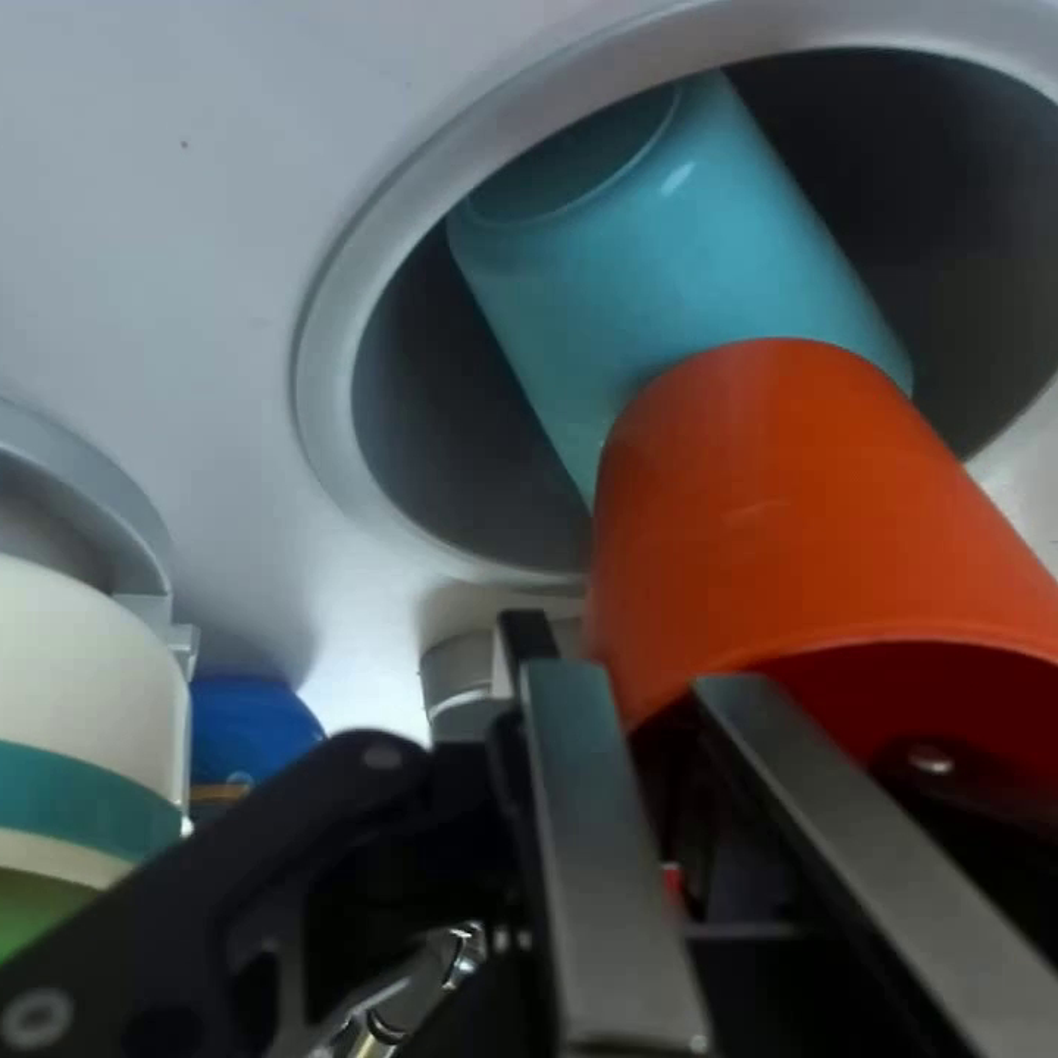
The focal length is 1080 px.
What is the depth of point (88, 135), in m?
0.16
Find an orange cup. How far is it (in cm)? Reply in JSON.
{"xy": [813, 560], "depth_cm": 14.2}
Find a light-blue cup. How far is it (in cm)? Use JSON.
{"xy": [644, 247], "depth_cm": 18.5}
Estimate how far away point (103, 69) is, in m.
0.15
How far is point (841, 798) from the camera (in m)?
0.11
